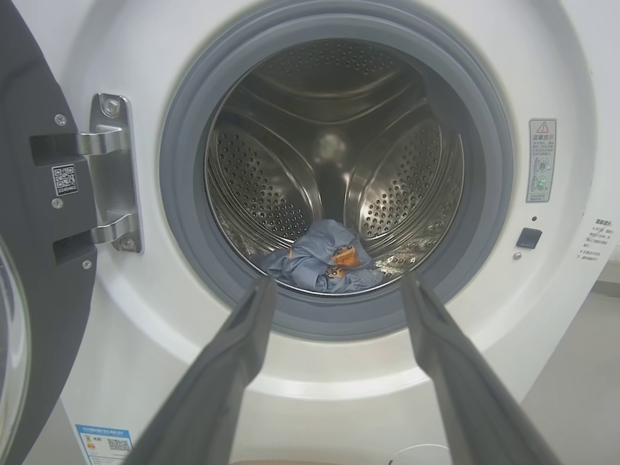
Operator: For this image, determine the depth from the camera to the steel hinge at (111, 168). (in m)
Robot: 0.271 meters
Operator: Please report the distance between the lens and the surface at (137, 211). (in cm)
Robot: 29.2 centimeters
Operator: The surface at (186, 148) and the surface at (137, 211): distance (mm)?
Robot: 74 millimeters
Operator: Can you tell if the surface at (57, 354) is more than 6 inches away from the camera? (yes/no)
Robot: yes
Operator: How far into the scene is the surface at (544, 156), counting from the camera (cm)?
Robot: 26.7 centimeters
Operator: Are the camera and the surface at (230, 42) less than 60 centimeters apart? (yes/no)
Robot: yes
